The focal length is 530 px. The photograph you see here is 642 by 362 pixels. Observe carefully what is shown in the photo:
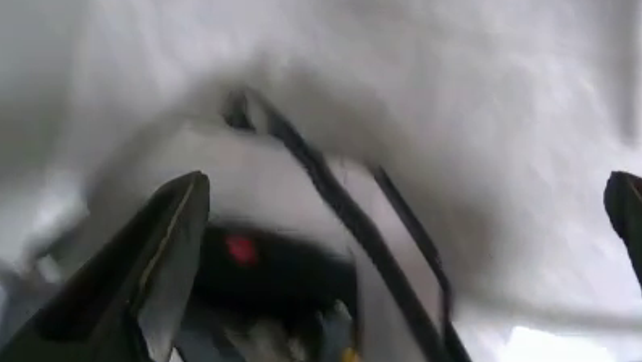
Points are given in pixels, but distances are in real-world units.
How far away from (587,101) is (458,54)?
0.624 feet

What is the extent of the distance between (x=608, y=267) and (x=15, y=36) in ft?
2.943

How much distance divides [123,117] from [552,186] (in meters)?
0.682

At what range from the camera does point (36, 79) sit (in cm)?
86.0

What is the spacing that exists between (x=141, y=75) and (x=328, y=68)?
1.030 feet

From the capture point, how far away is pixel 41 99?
87.7cm

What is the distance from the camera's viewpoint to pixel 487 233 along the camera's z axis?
727mm

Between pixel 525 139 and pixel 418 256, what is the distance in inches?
11.78

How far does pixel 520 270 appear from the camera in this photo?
2.338 feet

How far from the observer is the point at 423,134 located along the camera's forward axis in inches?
29.88

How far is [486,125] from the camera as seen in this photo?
733 millimetres

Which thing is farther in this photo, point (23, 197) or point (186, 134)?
point (23, 197)

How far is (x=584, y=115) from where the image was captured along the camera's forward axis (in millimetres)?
696

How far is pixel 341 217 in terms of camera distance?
531 mm

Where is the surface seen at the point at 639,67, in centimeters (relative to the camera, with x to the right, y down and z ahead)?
(43.1, -15.5, 67.7)

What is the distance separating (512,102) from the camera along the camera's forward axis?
0.724 metres

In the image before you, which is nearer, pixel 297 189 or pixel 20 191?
pixel 297 189

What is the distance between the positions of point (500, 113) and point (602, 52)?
6.22 inches

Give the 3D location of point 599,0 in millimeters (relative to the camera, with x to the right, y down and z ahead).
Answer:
(382, -248, 695)

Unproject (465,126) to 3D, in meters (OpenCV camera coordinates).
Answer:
(0.208, -0.078, 0.742)
